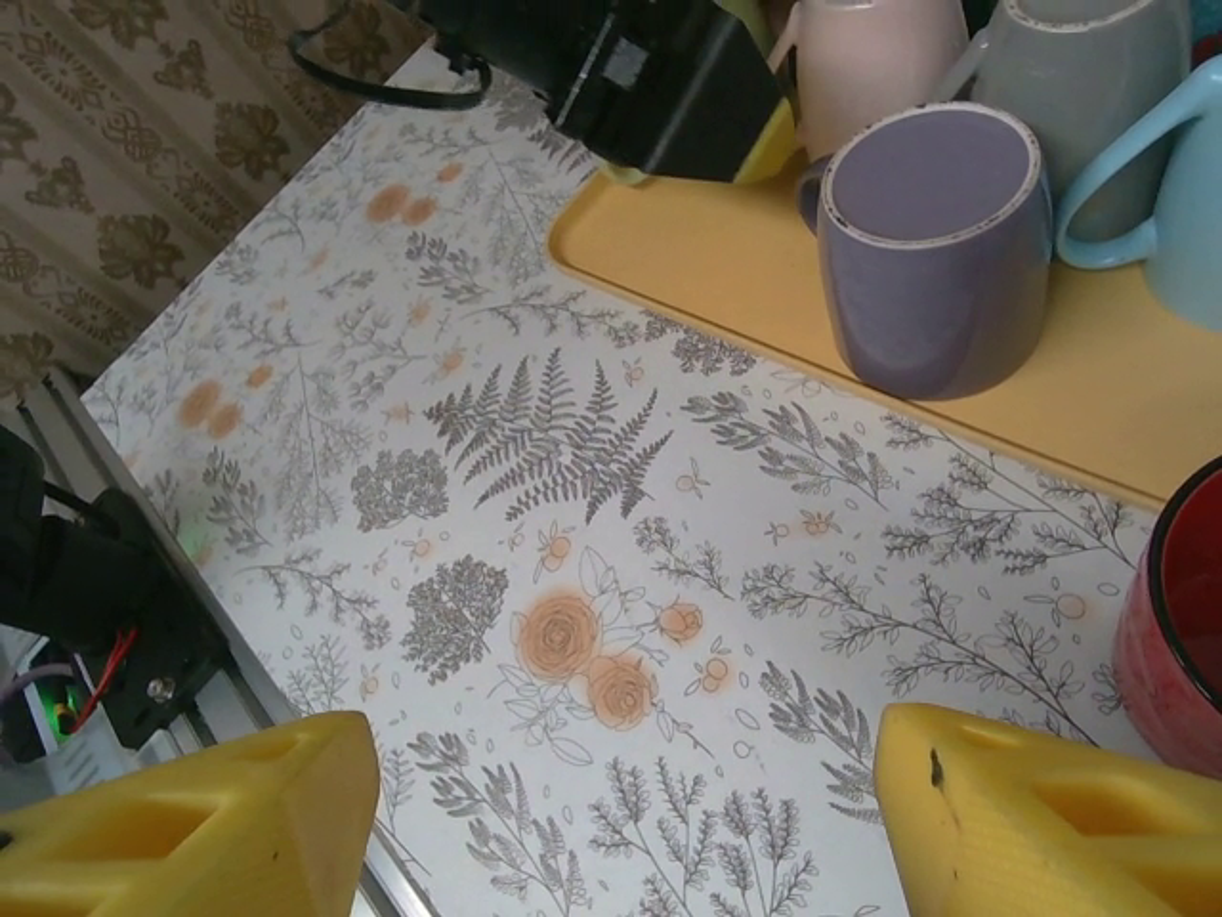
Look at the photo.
length of the purple mug at x=934, y=249 ... 114 millimetres
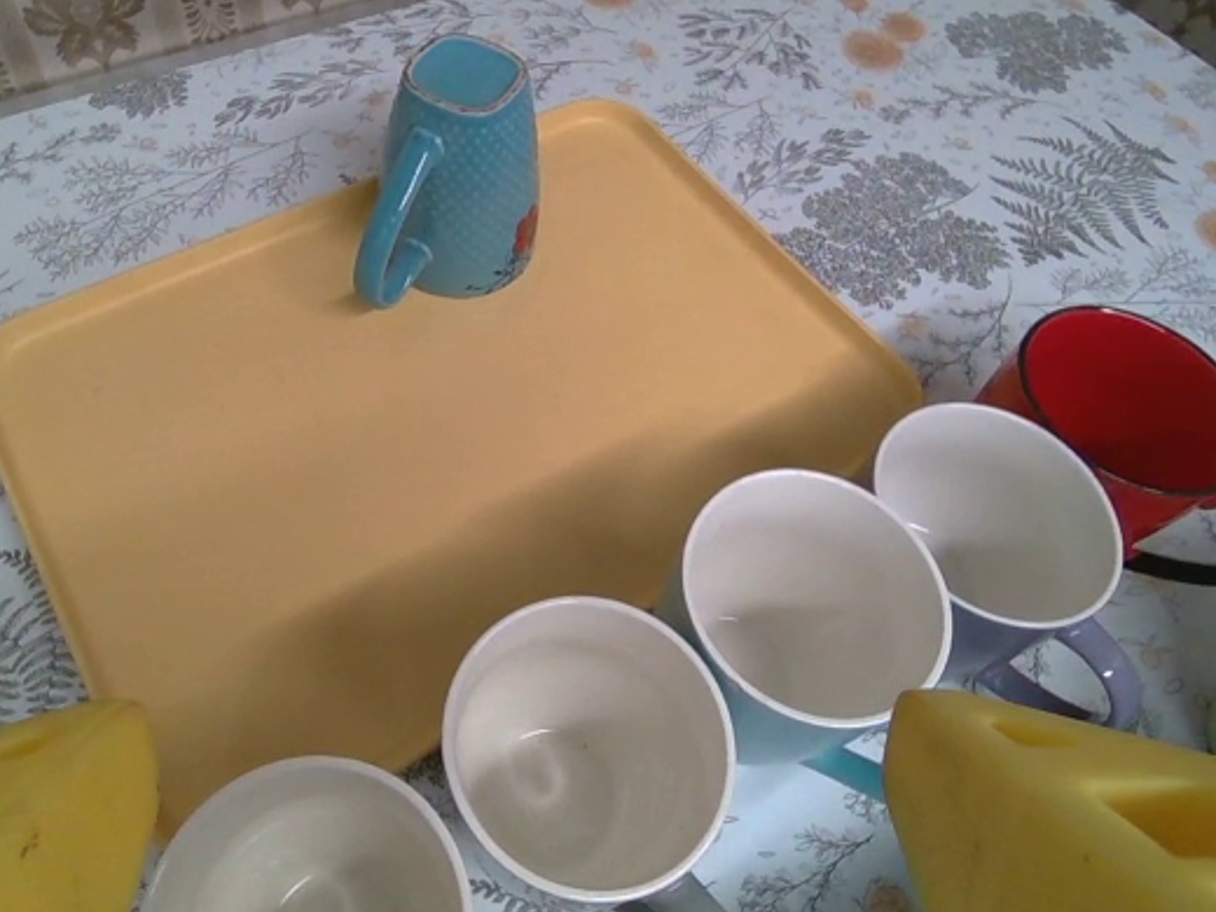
length of the blue mug at x=447, y=169 ... 117 millimetres
